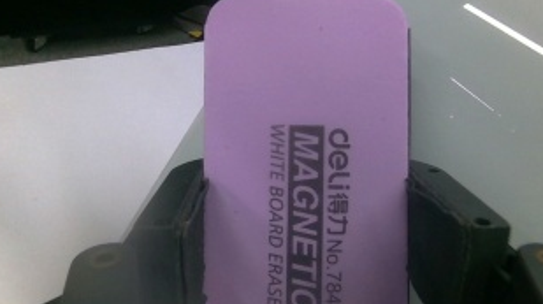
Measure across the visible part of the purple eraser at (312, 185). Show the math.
Real span ~ 4.0 cm
Endpoints: (209, 184), (402, 186)
Apparent span = sqrt((402 - 209)**2 + (186 - 184)**2) = 193 px
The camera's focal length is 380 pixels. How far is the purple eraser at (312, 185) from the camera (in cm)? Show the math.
Distance = focal length * real span / apparent span = 380 * 4.0 / 193 = 7.9 cm
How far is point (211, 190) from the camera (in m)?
0.081
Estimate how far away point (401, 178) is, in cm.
8.0
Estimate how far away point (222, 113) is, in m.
0.081
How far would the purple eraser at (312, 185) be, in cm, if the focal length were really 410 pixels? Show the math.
Distance = focal length * real span / apparent span = 410 * 4.0 / 193 = 8.5 cm
